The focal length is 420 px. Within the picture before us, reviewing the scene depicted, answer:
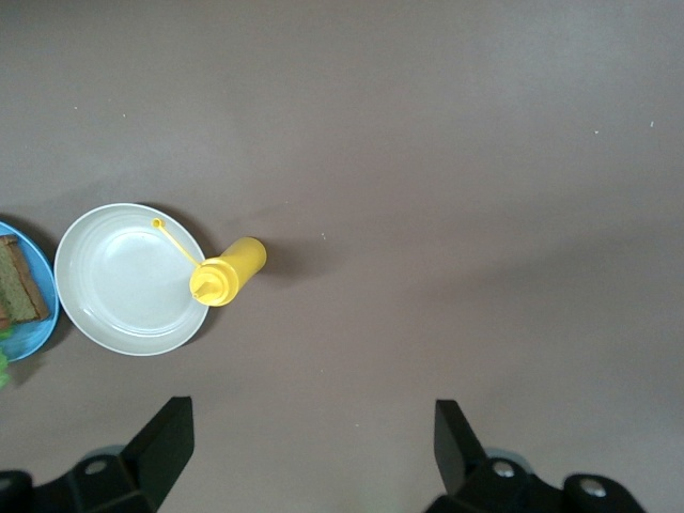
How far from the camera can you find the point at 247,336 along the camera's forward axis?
55.7 cm

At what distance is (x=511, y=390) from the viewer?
56.6 cm

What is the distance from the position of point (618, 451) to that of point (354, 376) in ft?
1.29

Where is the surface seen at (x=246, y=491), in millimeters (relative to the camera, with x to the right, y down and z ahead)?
(-147, 347, 612)

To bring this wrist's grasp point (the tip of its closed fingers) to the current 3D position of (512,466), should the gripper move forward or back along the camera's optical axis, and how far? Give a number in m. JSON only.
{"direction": "back", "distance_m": 0.060}

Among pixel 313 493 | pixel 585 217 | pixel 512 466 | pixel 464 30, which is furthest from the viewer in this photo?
pixel 313 493

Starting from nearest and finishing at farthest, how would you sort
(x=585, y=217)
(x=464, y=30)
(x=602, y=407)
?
(x=464, y=30) → (x=585, y=217) → (x=602, y=407)

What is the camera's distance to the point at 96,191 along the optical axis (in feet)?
1.71

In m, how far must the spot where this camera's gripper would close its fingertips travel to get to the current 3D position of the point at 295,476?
0.52

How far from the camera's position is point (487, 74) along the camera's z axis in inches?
18.86

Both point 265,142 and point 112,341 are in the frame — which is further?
point 112,341

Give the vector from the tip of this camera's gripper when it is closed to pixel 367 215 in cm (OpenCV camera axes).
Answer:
(3.8, -11.3, 35.3)

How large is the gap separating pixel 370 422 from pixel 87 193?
484mm

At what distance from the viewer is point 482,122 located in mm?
491

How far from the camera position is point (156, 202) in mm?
521

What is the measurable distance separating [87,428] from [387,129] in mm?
593

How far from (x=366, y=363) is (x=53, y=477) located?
50.3 cm

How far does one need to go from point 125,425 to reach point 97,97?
448 millimetres

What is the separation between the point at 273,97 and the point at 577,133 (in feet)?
1.20

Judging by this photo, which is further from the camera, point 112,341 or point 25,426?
point 25,426

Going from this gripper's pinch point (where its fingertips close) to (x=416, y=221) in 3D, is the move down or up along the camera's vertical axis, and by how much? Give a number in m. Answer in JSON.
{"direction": "up", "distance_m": 0.105}

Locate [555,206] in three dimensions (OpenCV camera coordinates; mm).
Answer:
(261, -64, 510)

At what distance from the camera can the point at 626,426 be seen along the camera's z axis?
1.882 ft

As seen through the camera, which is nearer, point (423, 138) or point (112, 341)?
point (423, 138)

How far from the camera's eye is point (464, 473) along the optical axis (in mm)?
112

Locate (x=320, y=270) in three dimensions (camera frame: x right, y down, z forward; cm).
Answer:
(-3.2, 1.6, 53.4)

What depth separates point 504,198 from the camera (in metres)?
0.51
